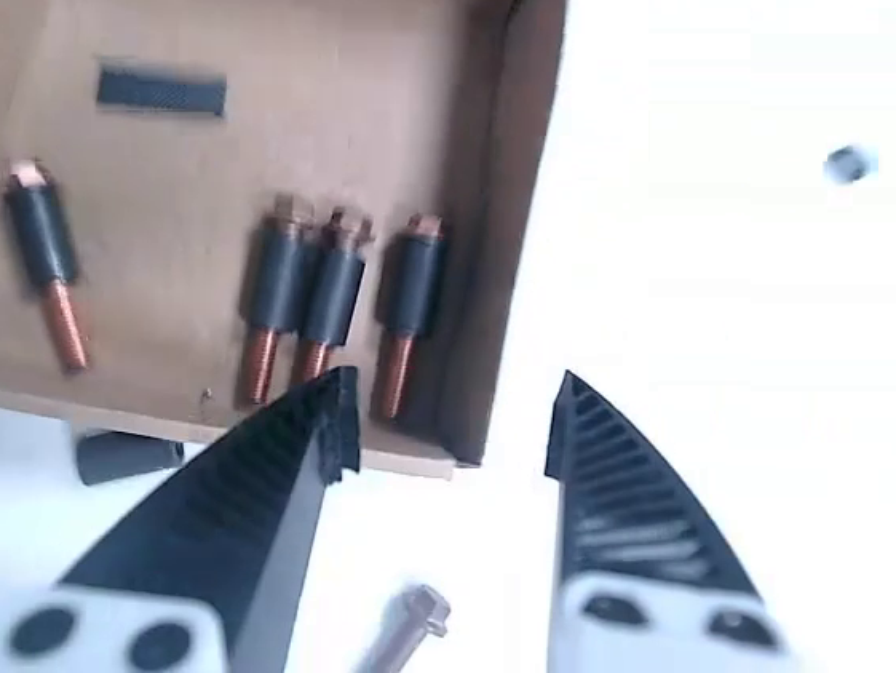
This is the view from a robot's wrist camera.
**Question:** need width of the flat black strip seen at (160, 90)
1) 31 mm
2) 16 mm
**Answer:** 2)

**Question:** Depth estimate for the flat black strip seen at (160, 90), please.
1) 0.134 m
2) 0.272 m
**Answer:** 2)

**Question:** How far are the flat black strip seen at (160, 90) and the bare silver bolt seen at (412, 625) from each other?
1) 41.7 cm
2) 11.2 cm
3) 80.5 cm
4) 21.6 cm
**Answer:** 4)

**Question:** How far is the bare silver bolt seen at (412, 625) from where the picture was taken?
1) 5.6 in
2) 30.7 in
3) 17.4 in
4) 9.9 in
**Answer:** 4)

